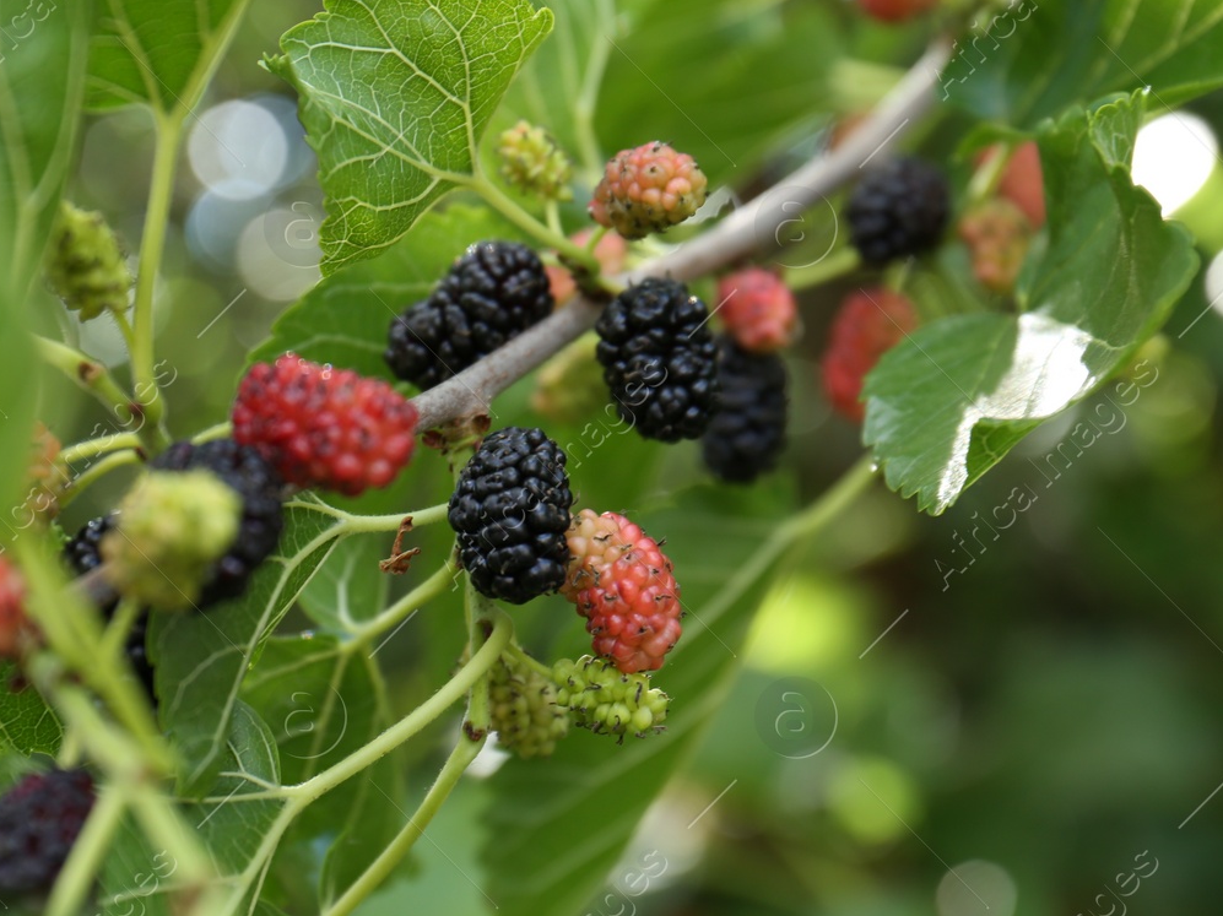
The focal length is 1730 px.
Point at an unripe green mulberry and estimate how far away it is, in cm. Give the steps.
Pixel: (171, 537)
Opposite edges: (124, 594), (216, 478)
Apparent size = √((216 - 124)² + (594 - 478)²) = 148 px
Physical size ≈ 1.4 cm
Distance = focal length × physical size / apparent size = 1730 × 1.4 / 148 = 16.4 cm
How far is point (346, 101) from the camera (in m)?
0.20
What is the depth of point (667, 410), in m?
0.21
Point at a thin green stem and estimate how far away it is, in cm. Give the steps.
Pixel: (153, 269)
Opposite edges: (153, 433), (164, 115)
Apparent size = √((164 - 153)² + (433 - 115)²) = 318 px
Physical size ≈ 3.5 cm
Distance = focal length × physical size / apparent size = 1730 × 3.5 / 318 = 19.0 cm
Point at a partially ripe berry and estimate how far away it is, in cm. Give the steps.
Pixel: (324, 426)
Opposite edges: (237, 397), (412, 450)
Apparent size = √((412 - 237)² + (450 - 397)²) = 183 px
Physical size ≈ 1.9 cm
Distance = focal length × physical size / apparent size = 1730 × 1.9 / 183 = 18.0 cm
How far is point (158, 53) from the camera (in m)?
0.20
